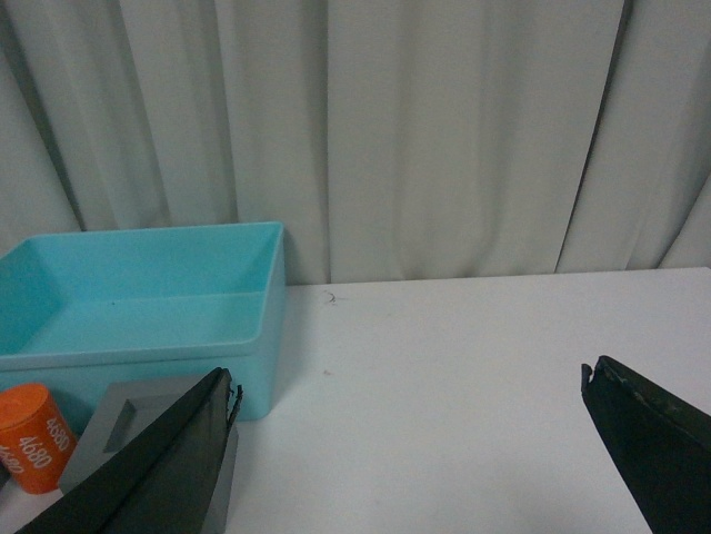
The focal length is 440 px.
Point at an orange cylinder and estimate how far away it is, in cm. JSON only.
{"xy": [38, 442], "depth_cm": 33.6}
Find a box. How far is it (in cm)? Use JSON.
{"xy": [102, 308], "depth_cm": 57.6}
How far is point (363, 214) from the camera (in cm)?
55.4
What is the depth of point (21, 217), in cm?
54.4
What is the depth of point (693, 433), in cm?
7.2
